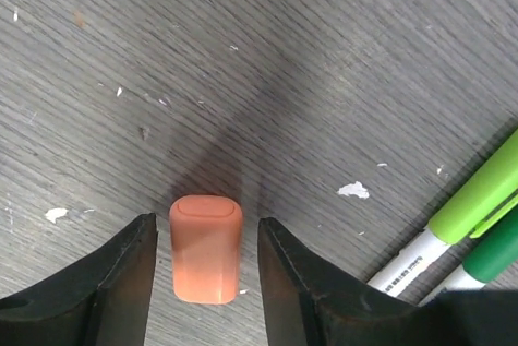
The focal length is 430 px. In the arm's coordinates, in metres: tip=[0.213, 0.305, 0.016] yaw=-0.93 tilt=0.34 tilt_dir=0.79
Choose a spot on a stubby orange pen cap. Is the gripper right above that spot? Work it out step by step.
Stubby orange pen cap: at (204, 222)
Spot straight below the gripper: (206, 223)
Error right in the picture ≈ 0.001 m
Error up in the picture ≈ 0.011 m
Picture right, in the arm's axes = (cos(yaw), sin(yaw)) = (cos(-0.93), sin(-0.93)) = (0.598, -0.802)
Picture up, in the arm's axes = (-sin(yaw), cos(yaw)) = (0.802, 0.598)
Move = error right × picture right + error up × picture up = 0.001 × (0.598, -0.802) + 0.011 × (0.802, 0.598) = (0.009, 0.006) m
Target = tip + move = (0.213, 0.305) + (0.009, 0.006) = (0.222, 0.311) m
Length of the move = √(0.009² + 0.006²) = 0.011 m
Lined up (within 0.02 m)? 0.011 < 0.02, so yes
